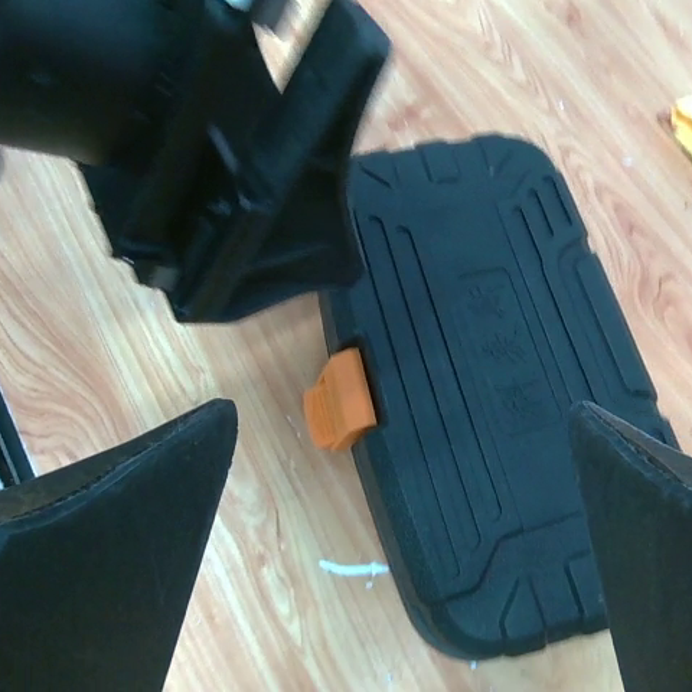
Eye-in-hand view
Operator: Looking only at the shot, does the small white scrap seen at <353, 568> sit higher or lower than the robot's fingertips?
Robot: Lower
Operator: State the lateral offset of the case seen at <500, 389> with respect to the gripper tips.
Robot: Right by 0.041 m
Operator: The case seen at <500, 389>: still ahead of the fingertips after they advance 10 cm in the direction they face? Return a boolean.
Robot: False
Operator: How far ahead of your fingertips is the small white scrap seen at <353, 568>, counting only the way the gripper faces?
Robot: 0.012 m
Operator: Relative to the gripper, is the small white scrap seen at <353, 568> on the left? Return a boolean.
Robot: True
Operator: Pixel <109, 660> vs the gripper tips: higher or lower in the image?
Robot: Lower
